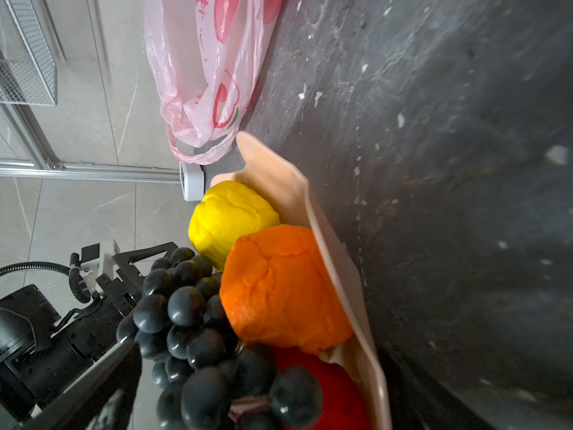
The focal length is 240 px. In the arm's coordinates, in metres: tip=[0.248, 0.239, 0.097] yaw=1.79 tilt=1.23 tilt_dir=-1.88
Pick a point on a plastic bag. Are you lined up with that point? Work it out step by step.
Plastic bag: at (206, 41)
Going straight down, the gripper lands at: (406, 317)
Error right in the image ≈ -0.145 m
Error up in the image ≈ 0.214 m
Image right, in the arm's axes = (cos(yaw), sin(yaw)) = (cos(1.79), sin(1.79)) = (-0.217, 0.976)
Image up, in the arm's axes = (-sin(yaw), cos(yaw)) = (-0.976, -0.217)
Move = error right × image right + error up × image up = -0.145 × (-0.217, 0.976) + 0.214 × (-0.976, -0.217) = (-0.177, -0.188) m
Target = tip + move = (0.248, 0.239) + (-0.177, -0.188) = (0.071, 0.051) m
Length of the move = √((-0.177)² + (-0.188)²) = 0.258 m
Lined up (within 0.02 m)? 0.258 ≥ 0.02, so no
